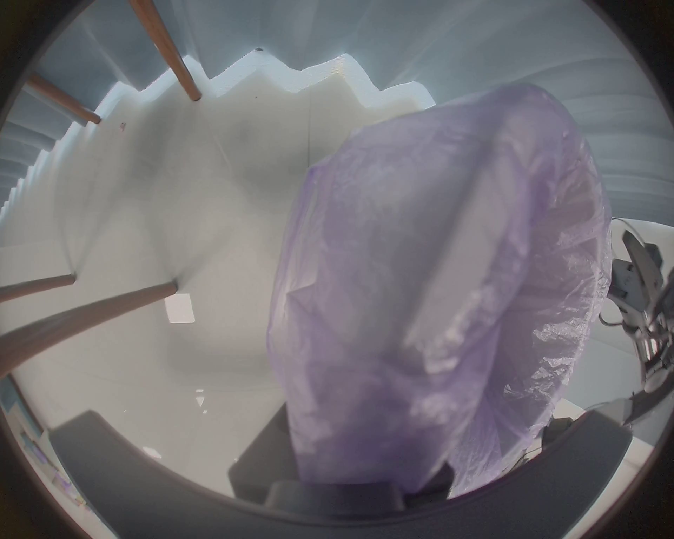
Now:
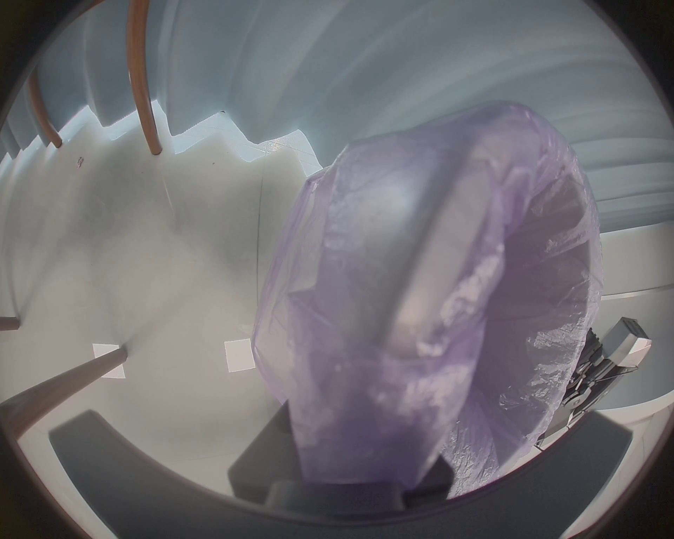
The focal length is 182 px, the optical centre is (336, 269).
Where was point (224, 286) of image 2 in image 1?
[273, 216]
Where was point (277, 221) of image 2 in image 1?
[329, 149]
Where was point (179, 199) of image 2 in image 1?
[223, 136]
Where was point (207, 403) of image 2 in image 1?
[252, 335]
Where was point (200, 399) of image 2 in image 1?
[245, 330]
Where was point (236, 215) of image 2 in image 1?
[283, 145]
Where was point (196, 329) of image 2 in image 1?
[244, 260]
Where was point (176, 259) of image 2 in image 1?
[223, 192]
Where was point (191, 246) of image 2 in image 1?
[238, 178]
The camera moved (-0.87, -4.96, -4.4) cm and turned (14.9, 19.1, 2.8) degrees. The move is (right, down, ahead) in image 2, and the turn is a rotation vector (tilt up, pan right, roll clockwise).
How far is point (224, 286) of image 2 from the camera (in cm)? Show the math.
Match in image 1: (273, 216)
Lens distortion: too large to triangulate
Depth ≈ 37.1 cm
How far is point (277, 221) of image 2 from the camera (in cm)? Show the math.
Match in image 1: (329, 149)
Lens distortion: too large to triangulate
Depth ≈ 45.8 cm
